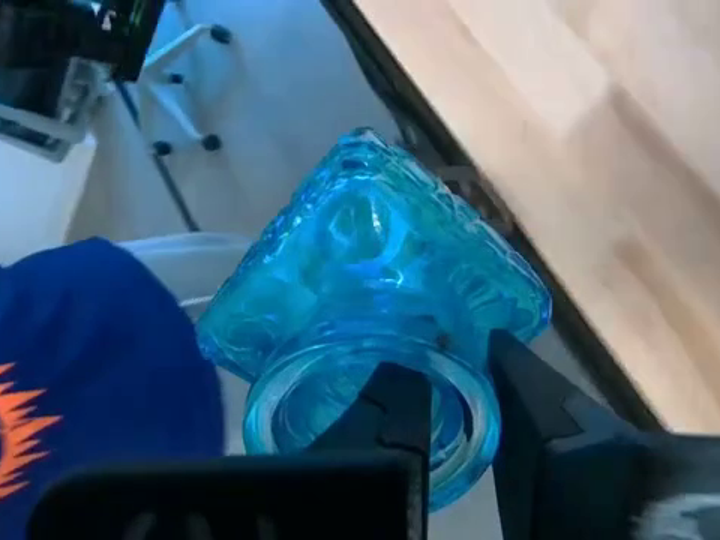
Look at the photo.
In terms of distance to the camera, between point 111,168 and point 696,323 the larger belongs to point 111,168.
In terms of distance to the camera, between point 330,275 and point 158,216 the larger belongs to point 158,216.
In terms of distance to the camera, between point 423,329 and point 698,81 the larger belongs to point 698,81.
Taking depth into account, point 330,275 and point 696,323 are 23.0cm apart.
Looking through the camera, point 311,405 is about 10.3cm away.
